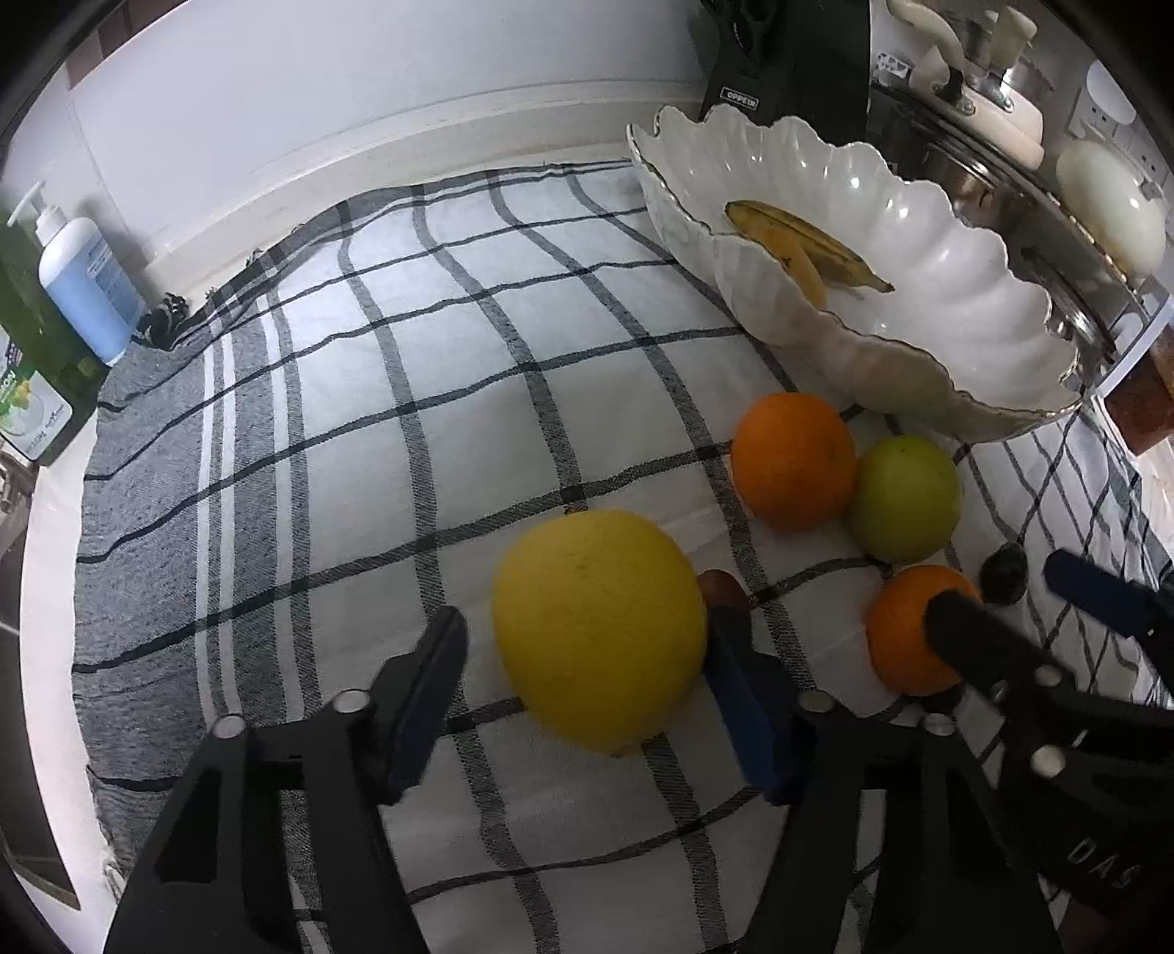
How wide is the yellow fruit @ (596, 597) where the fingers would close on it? About 48 mm, judging by the image.
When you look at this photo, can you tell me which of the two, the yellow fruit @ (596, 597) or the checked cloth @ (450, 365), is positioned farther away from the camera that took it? The checked cloth sits farther back.
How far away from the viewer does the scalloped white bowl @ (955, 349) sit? It's roughly 200 mm from the lens.
